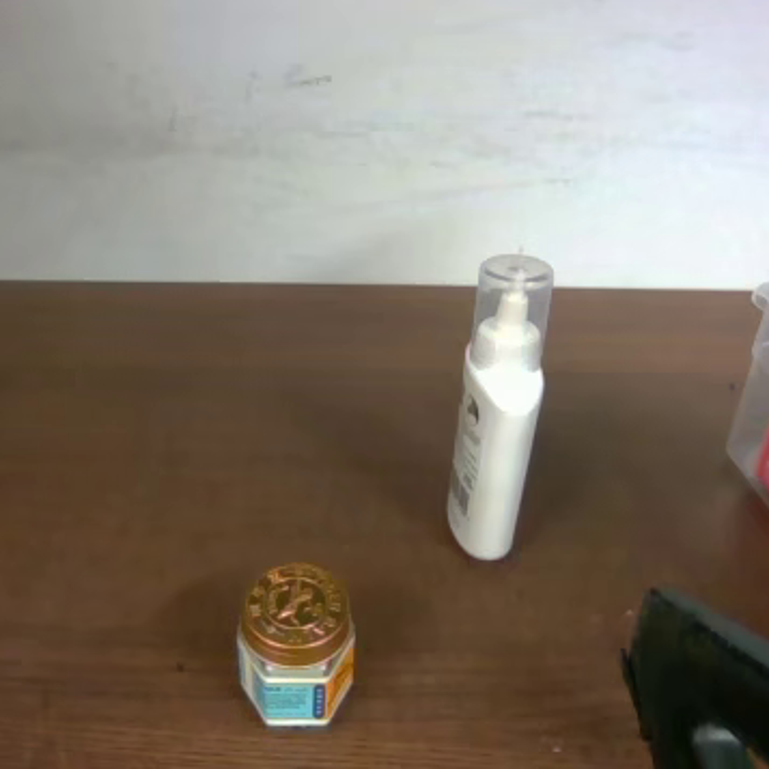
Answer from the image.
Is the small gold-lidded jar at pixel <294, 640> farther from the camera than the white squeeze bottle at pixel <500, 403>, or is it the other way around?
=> white squeeze bottle
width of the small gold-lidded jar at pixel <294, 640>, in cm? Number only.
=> 4.2
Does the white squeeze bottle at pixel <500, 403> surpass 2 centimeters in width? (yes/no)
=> yes
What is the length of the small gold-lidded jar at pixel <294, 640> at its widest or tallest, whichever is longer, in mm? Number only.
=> 59
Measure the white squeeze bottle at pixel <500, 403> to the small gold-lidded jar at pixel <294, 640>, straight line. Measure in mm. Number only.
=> 129
